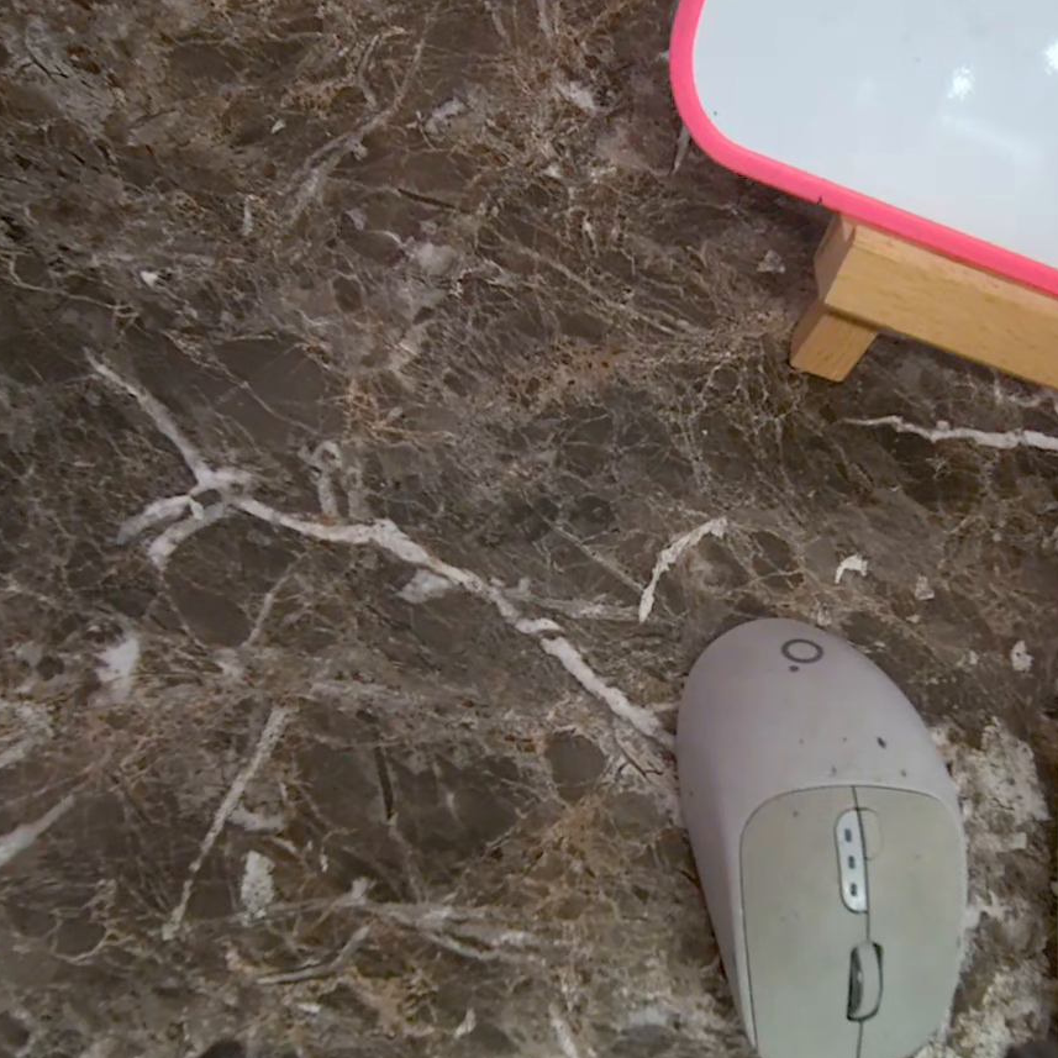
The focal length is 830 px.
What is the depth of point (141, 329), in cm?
22.2
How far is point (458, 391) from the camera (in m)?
0.239
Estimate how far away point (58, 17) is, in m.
0.240
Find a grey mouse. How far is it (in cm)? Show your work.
Position in the image: (820, 791)
Endpoints: (701, 876), (957, 806)
Apparent size = sqrt((957 - 701)^2 + (876 - 806)^2) = 265 px
Real size ≈ 6.4 cm
Distance from the camera = focal length * real size / apparent size = 830 * 6.4 / 265 = 20.0 cm
